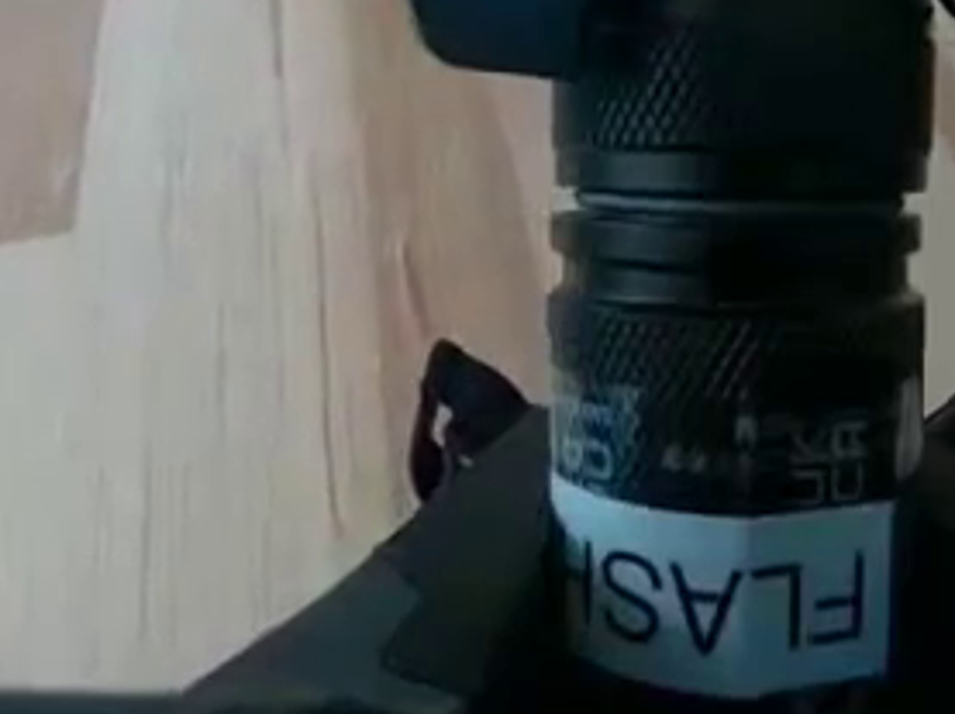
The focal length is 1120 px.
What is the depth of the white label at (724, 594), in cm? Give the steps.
True size ≈ 2.2 cm
Endpoints: (566, 583), (886, 607)
Size in the image = sqrt((886 - 566)^2 + (607 - 583)^2) = 321 px
Distance from the camera = focal length * true size / size in the image = 1120 * 2.2 / 321 = 7.7 cm
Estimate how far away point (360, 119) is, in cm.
23.1
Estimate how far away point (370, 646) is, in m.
0.06
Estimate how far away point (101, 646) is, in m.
0.16
